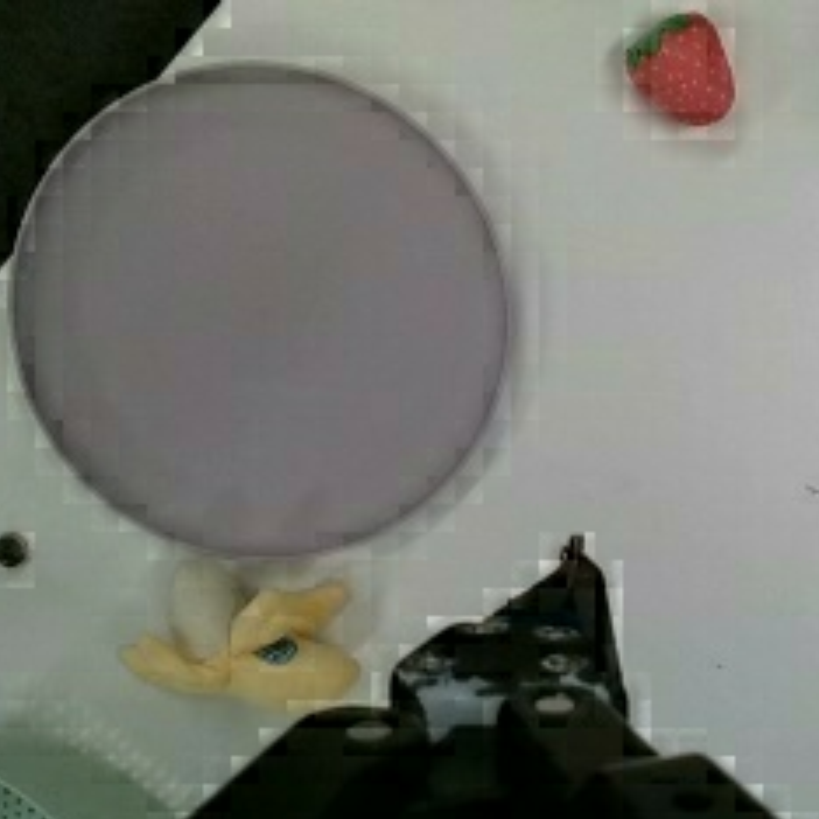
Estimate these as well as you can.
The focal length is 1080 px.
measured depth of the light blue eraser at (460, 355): Not in the image.
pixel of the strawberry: (680, 64)
